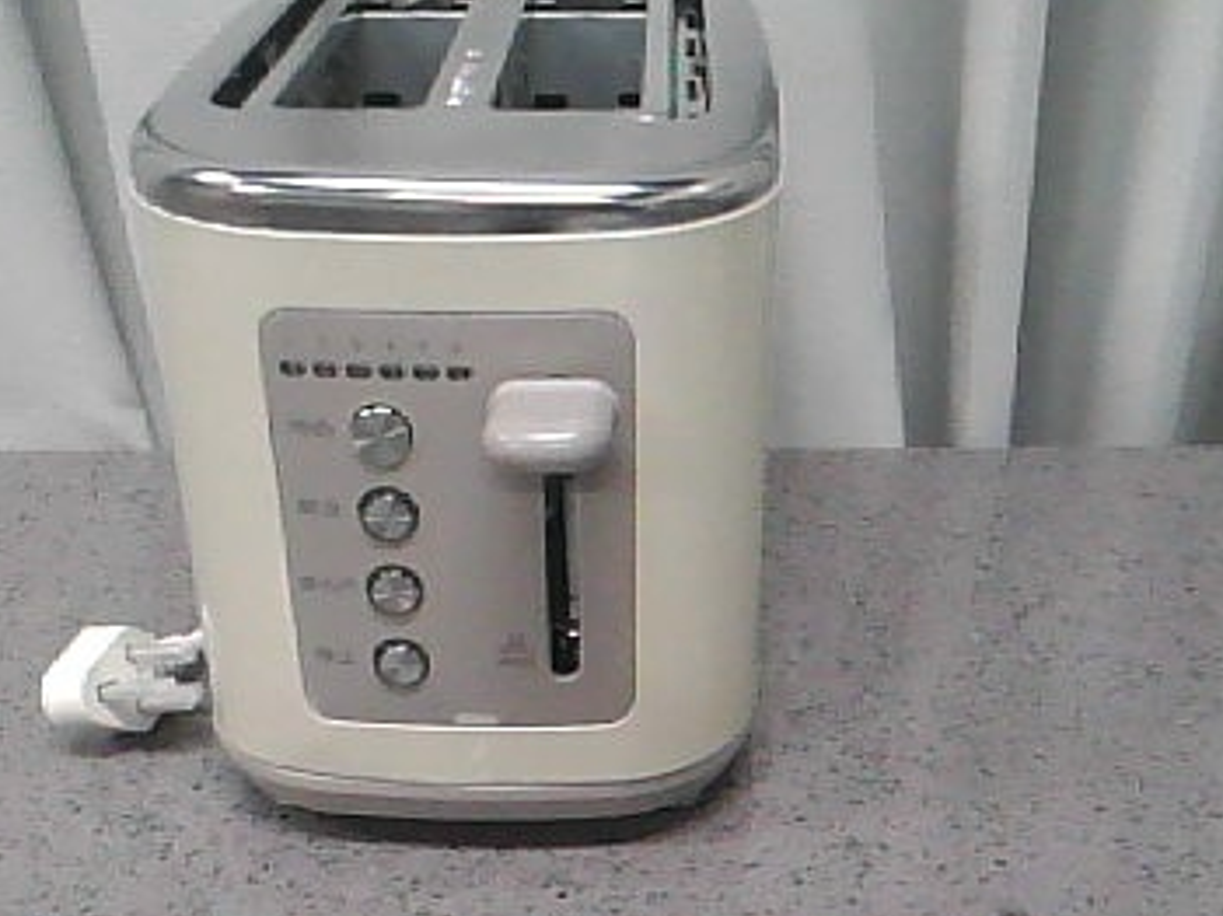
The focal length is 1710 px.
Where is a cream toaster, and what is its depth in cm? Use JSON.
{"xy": [456, 204], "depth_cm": 36.3}
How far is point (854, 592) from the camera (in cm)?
57.8
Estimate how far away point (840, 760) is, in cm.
49.7
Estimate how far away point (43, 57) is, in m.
0.610
